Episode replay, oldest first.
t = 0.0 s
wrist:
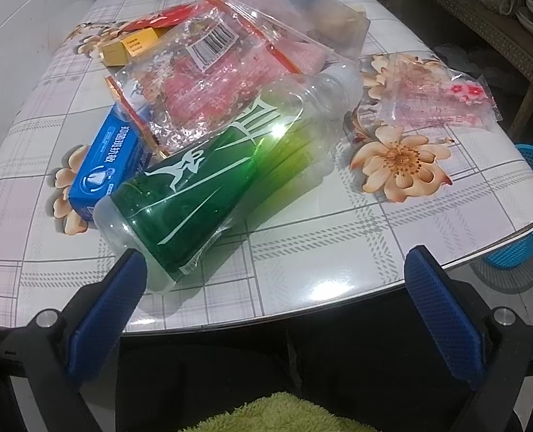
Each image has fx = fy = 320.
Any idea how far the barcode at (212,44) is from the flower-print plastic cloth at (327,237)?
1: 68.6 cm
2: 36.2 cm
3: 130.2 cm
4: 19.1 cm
4
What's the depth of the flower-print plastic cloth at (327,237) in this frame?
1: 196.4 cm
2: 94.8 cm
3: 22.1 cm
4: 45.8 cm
3
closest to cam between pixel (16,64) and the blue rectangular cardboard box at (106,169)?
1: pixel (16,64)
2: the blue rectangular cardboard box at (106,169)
2
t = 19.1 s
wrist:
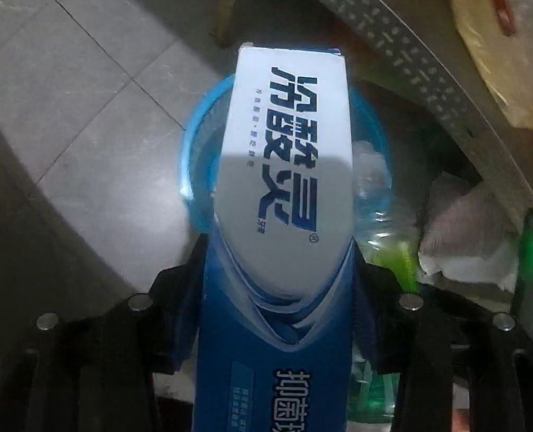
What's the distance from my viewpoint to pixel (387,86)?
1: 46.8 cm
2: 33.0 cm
1
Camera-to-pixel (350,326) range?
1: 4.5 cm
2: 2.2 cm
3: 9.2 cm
3
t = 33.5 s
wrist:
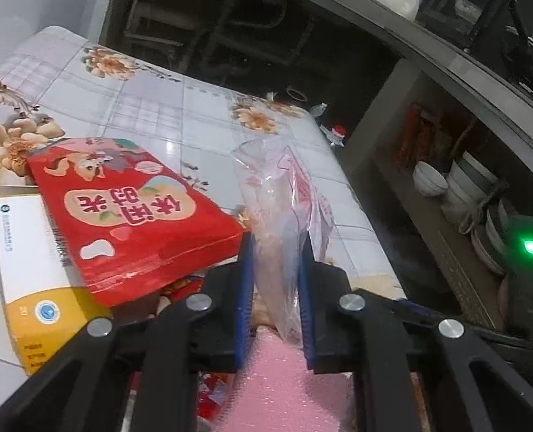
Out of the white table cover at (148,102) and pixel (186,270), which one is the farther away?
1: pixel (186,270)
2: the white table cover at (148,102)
2
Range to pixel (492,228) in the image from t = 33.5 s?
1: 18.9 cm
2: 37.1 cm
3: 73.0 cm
3
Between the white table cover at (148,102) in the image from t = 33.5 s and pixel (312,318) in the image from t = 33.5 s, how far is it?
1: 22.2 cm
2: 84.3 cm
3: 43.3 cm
3
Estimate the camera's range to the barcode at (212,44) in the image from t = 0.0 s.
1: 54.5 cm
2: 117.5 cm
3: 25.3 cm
3
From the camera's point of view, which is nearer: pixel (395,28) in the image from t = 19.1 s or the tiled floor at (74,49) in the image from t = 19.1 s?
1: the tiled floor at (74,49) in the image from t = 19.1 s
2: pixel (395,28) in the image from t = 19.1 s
2
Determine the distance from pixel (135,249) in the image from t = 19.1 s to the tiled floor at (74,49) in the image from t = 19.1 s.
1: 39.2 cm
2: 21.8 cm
1
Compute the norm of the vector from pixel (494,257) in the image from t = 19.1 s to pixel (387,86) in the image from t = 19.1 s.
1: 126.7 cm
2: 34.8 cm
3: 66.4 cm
2
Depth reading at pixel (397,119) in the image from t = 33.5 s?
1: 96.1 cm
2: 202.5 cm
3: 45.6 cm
1
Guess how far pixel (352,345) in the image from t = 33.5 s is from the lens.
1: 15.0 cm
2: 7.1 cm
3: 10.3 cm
2
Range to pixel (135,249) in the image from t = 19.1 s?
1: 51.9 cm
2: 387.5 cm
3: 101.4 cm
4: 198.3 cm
1
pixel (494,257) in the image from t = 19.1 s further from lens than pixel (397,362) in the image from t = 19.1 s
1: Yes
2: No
1
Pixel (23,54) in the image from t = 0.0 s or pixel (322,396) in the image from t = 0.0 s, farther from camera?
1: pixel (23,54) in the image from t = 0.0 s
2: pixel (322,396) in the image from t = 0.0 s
1
